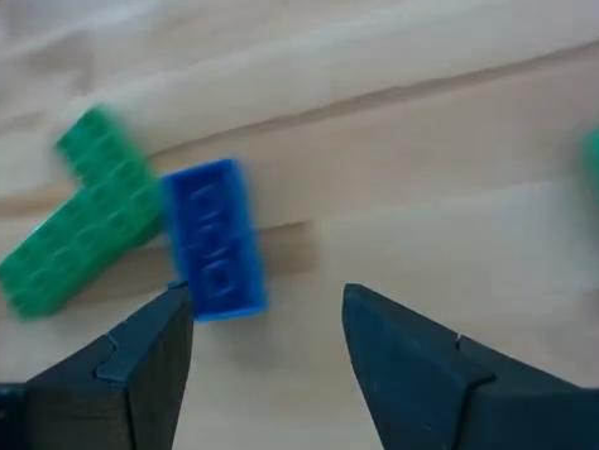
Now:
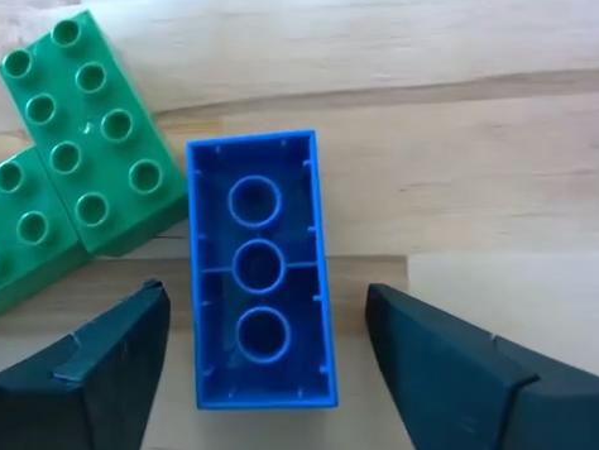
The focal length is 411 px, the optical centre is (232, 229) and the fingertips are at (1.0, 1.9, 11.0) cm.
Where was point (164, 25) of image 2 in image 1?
[147, 99]
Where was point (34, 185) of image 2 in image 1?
[83, 212]
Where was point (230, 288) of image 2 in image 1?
[199, 255]
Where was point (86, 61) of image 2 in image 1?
[101, 136]
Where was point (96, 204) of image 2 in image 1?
[118, 219]
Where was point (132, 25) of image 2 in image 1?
[128, 102]
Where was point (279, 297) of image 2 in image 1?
[227, 256]
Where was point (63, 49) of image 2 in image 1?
[88, 131]
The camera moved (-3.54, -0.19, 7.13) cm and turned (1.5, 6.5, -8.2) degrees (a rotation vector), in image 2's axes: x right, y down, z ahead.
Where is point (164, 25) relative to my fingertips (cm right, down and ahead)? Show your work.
Match in image 1: (147, 99)
Lens distortion: small
Without the rotation = (147, 99) rotated by (-1.5, -6.5, 8.2) degrees = (117, 93)
Disparity in y = 93 - 25 = 68 px
Pixels from centre = 93 - 229 = -136 px
Depth = (focal length * move down - pixels from centre * move ahead) / disparity = (411 * (-0.19) - (-136) * 7.13) / 68 = (-78.09 - (-969.68)) / 68 = 891.59 / 68 = 13.1 cm
Right of the camera = (x - centre x) * depth / focal length = (164 - 232) * 13.1 / 411 = -2.2 cm
Down from the camera = (y - centre y) * depth / focal length = (25 - 229) * 13.1 / 411 = -6.5 cm
Offset = (right, down, depth) - fingertips = (-2.2, -6.5, 13.1) - (1.0, 1.9, 11.0) = (-3.2, -8.4, 2.1) cm
If I closed now, would that point be between the fingertips? no
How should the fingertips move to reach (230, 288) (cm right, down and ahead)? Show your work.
Match in image 1: (199, 255)
Lens distortion: small
Without the rotation = (199, 255) rotated by (-1.5, -6.5, 8.2) degrees = (147, 258)
Disparity in x = 147 - 230 = -83 px
Pixels from centre = 147 - 232 = -85 px
Depth = (focal length * move right - pixels from centre * move ahead) / disparity = (411 * (-3.54) - (-85) * 7.13) / (-83) = (-1454.94 - (-606.05)) / (-83) = -848.89 / (-83) = 10.2 cm
Right of the camera = (x - centre x) * depth / focal length = (230 - 232) * 10.2 / 411 = 0.0 cm
Down from the camera = (y - centre y) * depth / focal length = (288 - 229) * 10.2 / 411 = 1.5 cm
Offset = (right, down, depth) - fingertips = (0.0, 1.5, 10.2) - (1.0, 1.9, 11.0) = (-1.0, -0.4, -0.8) cm
If I closed now, would that point be between the fingertips? yes
